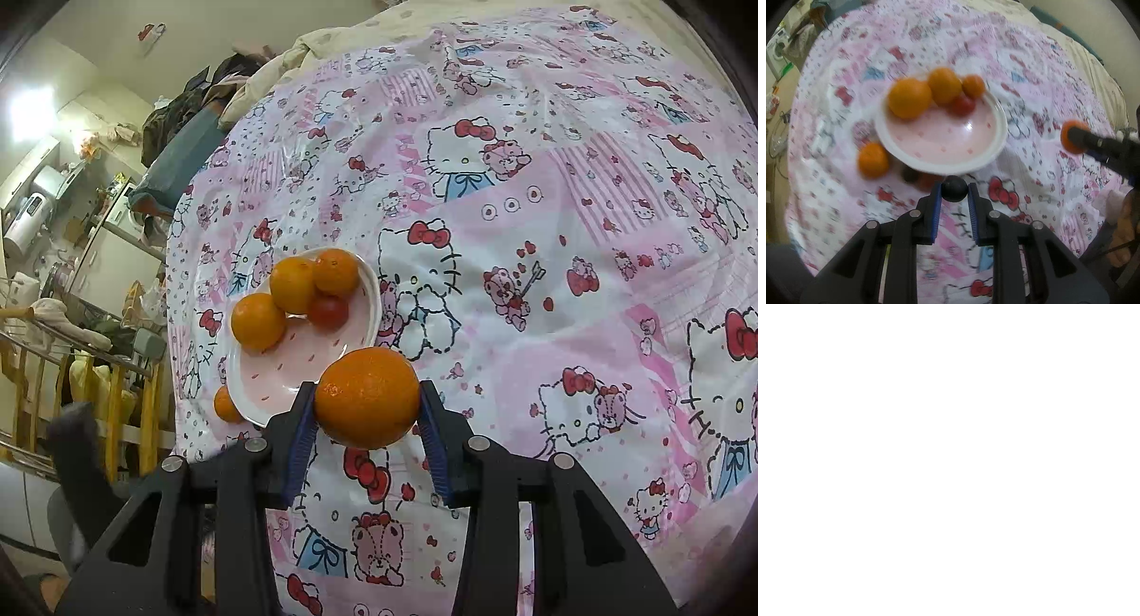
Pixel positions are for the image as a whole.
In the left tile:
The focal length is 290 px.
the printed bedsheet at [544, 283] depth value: 7.5 in
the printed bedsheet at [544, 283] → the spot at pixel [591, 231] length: 2.5 in
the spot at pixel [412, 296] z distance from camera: 9.5 in
